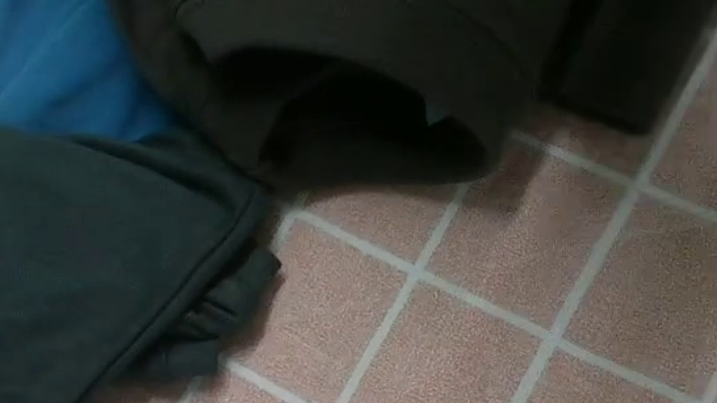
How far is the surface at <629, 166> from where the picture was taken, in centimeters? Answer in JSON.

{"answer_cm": 33.6}

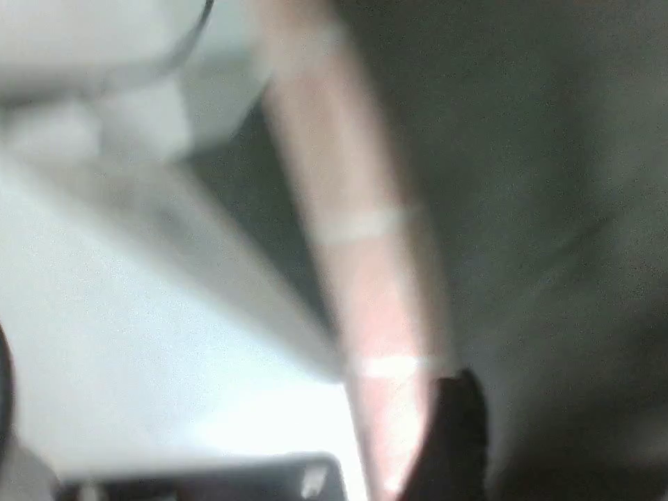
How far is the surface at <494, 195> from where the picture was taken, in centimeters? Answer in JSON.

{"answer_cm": 15.6}

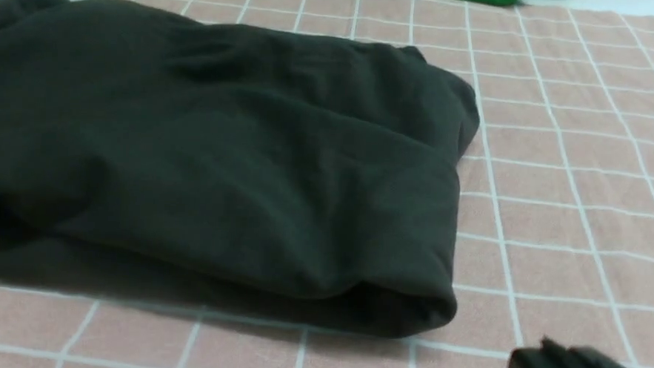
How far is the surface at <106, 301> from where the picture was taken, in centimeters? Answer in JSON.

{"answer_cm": 30.3}

